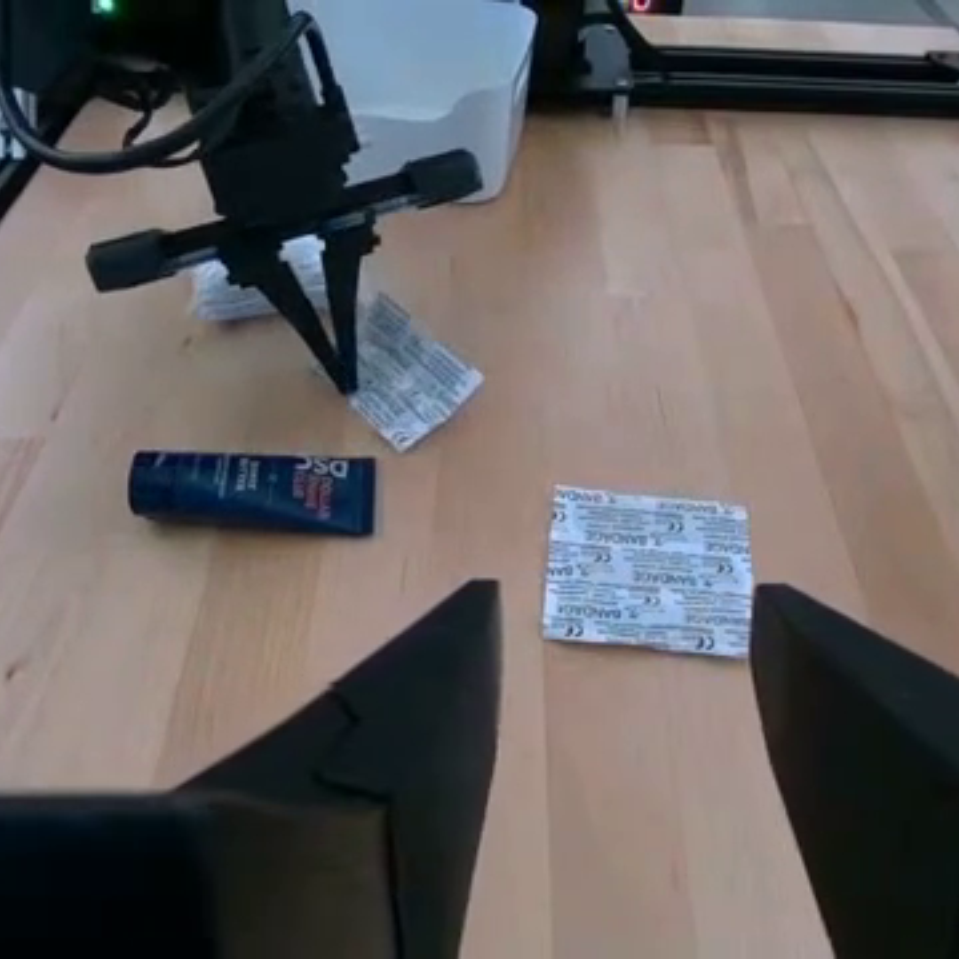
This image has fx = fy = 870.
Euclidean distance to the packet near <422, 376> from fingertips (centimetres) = 36.0
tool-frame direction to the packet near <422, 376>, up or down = down
